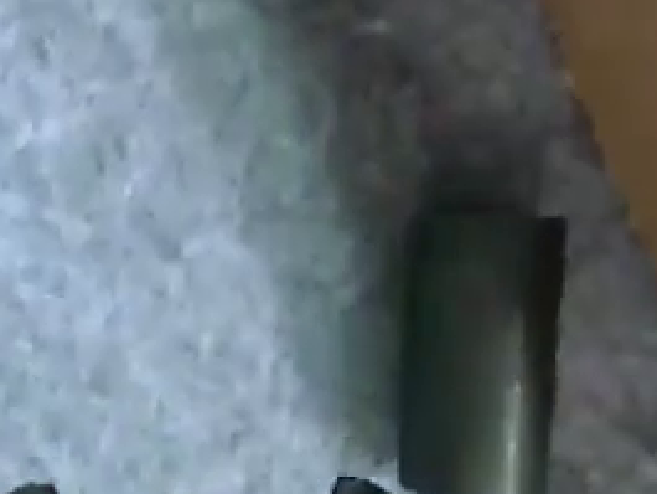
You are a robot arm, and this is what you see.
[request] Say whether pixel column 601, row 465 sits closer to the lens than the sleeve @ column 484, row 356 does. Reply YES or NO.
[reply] NO
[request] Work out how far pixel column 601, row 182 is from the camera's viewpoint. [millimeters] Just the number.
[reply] 151
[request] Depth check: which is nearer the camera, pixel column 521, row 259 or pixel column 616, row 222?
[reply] pixel column 521, row 259
